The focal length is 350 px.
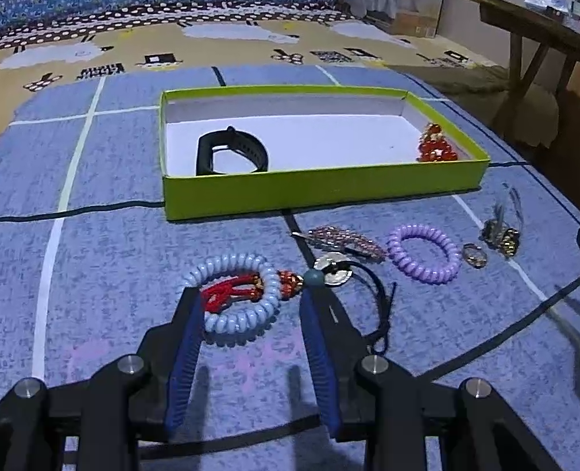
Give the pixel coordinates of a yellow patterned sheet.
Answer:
[141, 64]

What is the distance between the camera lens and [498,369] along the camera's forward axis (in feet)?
0.543

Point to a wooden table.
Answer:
(572,41)

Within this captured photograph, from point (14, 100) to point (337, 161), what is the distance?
1.941ft

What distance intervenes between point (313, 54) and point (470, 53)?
819 mm

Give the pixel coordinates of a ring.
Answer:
(474,256)

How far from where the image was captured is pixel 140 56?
68.4cm

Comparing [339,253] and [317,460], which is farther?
[339,253]

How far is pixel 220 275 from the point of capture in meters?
0.193

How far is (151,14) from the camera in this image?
1.045m

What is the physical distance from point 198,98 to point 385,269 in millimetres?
234

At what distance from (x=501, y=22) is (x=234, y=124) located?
0.587 m

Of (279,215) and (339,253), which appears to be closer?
(339,253)

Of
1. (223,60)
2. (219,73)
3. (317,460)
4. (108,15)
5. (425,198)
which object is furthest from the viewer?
(108,15)

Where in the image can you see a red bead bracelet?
(437, 150)

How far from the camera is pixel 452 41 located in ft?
4.188

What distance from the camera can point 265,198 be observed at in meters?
0.231

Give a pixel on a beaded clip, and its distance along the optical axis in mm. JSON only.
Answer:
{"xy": [342, 239], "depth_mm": 218}

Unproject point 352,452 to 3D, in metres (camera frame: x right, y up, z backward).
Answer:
(0.029, -0.093, -0.130)

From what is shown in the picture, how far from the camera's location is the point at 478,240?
248 millimetres

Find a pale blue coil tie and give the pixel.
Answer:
(236, 299)

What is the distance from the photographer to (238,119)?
0.334 meters

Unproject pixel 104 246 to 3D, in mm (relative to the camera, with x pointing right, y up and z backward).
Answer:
(-113, -8, -195)
